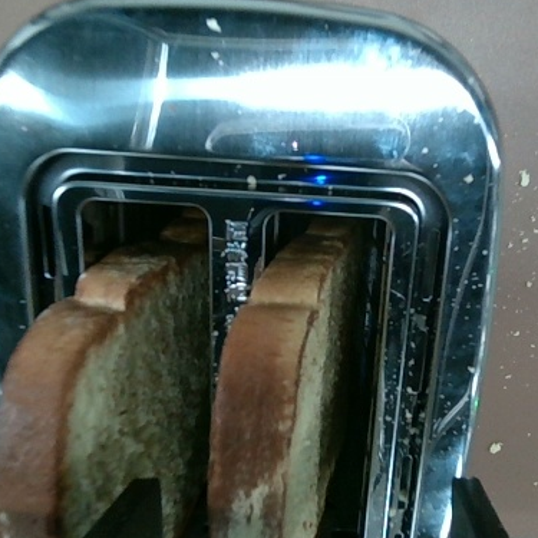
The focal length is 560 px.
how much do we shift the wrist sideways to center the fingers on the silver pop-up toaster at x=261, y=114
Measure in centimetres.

1.0 cm to the left

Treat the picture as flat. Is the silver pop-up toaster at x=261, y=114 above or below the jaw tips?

above

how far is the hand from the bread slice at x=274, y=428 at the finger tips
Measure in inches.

about 1.9 in

